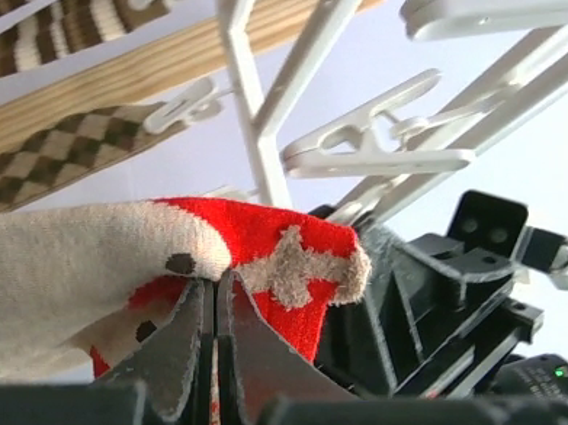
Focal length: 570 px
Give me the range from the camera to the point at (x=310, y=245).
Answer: 15.2cm
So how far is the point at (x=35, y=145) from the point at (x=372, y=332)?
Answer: 28.5cm
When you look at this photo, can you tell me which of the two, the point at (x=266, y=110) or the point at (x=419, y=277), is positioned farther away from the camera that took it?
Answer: The point at (x=266, y=110)
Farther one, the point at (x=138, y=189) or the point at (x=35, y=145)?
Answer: The point at (x=138, y=189)
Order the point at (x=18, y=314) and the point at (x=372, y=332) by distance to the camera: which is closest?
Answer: The point at (x=18, y=314)
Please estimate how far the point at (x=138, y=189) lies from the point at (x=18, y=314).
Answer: 53.2cm
